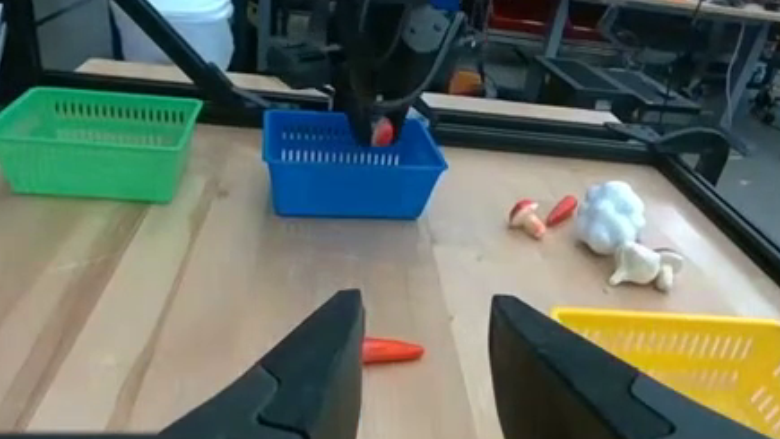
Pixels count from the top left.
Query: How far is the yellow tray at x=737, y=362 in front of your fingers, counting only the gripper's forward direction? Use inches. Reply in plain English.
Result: For the fingertips to be even with the yellow tray at x=737, y=362, the arm must advance 8.0in.
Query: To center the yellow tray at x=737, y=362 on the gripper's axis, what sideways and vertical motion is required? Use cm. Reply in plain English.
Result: To center the yellow tray at x=737, y=362 on the tool axis, the gripper moves 21.0cm right and 15.2cm down.
